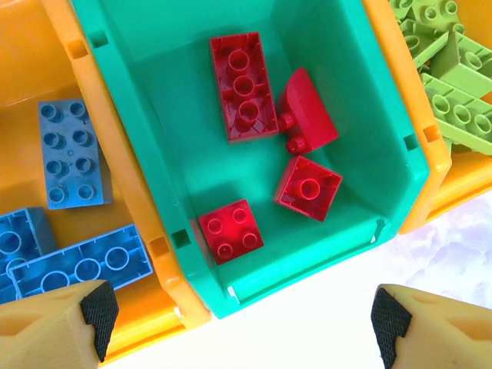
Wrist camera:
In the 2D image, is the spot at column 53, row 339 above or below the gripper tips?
below

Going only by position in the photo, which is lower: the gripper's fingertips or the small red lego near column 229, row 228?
the gripper's fingertips

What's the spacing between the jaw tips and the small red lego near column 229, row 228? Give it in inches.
3.6

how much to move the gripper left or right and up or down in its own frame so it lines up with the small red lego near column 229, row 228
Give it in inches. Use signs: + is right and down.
(-0.3, 1.2)

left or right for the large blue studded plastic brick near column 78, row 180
left

